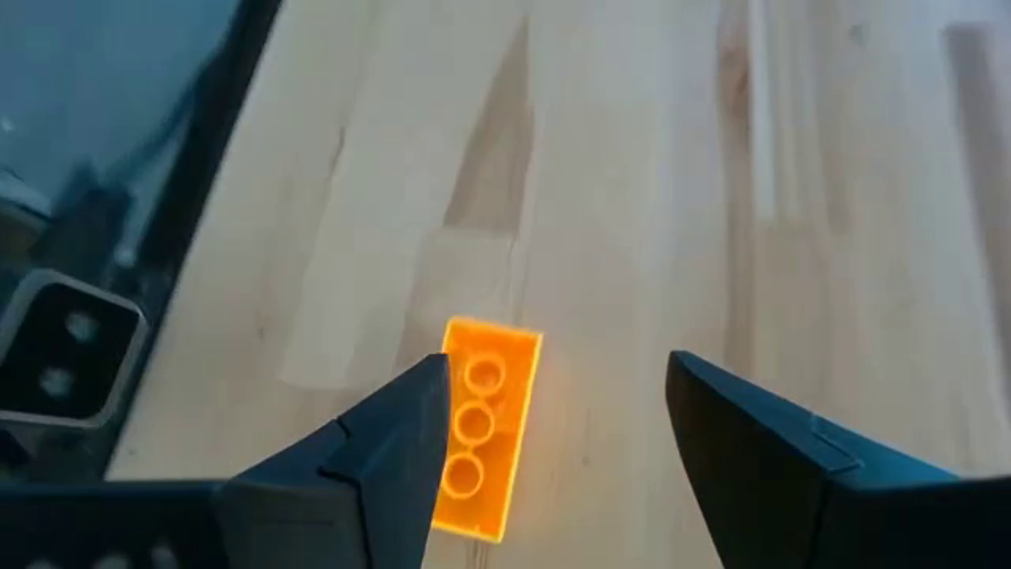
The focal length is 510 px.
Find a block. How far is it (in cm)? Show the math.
Location: (479, 448)
Edge pixels: (455, 533), (495, 325)
Apparent size = √((495 − 455)² + (533 − 325)²) = 212 px
Physical size ≈ 6.5 cm
Depth = focal length × physical size ÷ apparent size = 510 × 6.5 ÷ 212 = 15.6 cm
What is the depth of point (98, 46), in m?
0.243
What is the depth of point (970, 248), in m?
0.203
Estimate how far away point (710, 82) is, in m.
0.231
